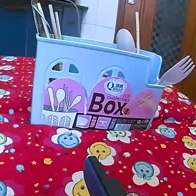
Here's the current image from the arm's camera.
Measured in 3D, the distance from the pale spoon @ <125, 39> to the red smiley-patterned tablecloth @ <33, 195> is 9.0in.
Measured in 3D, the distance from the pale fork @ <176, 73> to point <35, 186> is 9.2in.
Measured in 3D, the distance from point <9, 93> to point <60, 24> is 40.9in.
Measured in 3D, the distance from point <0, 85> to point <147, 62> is 9.8in.
